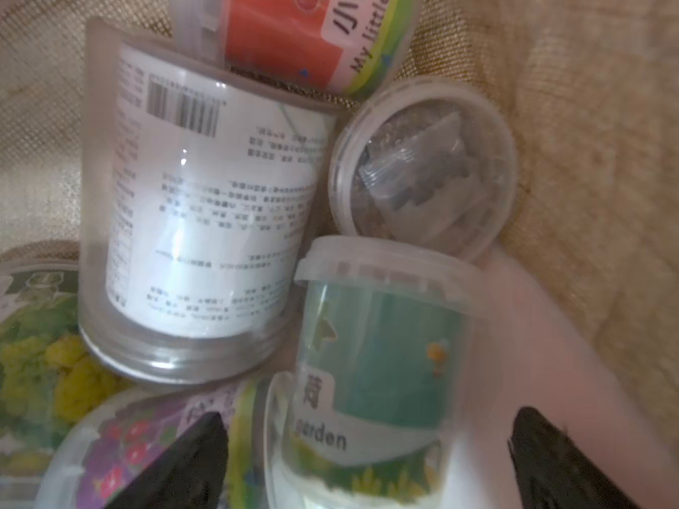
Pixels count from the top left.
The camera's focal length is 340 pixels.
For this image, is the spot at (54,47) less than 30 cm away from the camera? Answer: yes
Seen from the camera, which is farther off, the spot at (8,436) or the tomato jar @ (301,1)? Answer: the spot at (8,436)
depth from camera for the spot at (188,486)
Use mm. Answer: 83 mm
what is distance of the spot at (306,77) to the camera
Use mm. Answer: 113 mm
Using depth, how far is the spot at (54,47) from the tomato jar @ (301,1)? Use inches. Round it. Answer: 4 in
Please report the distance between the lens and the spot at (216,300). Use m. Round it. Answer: 0.12 m
